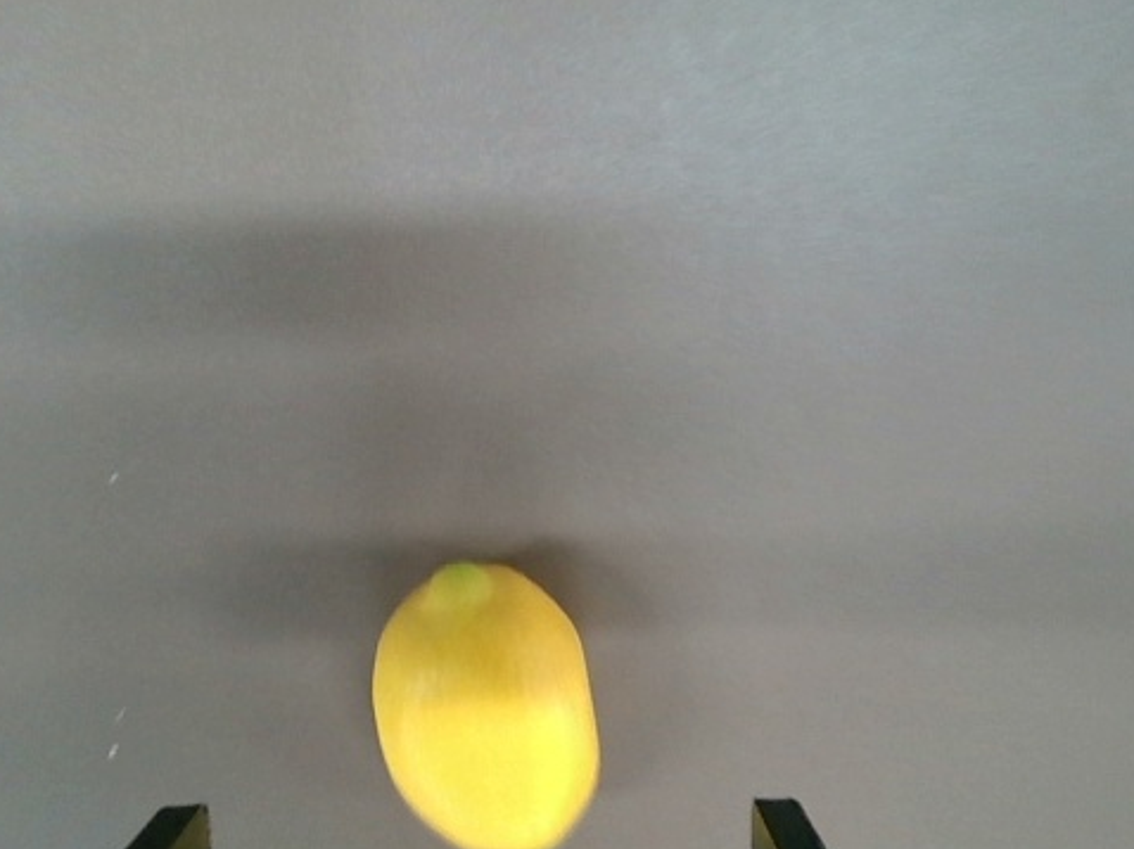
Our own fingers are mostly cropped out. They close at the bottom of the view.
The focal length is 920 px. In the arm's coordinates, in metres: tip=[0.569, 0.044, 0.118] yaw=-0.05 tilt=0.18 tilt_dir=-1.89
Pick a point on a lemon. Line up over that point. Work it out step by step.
Lemon: at (485, 710)
Where the gripper would land: (514, 604)
Error right in the image ≈ -0.007 m
Error up in the image ≈ -0.021 m
Image right, in the arm's axes = (cos(yaw), sin(yaw)) = (cos(-0.05), sin(-0.05)) = (0.999, -0.050)
Image up, in the arm's axes = (-sin(yaw), cos(yaw)) = (0.050, 0.999)
Move = error right × image right + error up × image up = -0.007 × (0.999, -0.050) + (-0.021) × (0.050, 0.999) = (-0.008, -0.021) m
Goal = tip + move = (0.569, 0.044) + (-0.008, -0.021) = (0.561, 0.023) m
Length of the move = √((-0.008)² + (-0.021)²) = 0.022 m
Lined up before moving (within 0.02 m)? 0.022 ≥ 0.02, so no
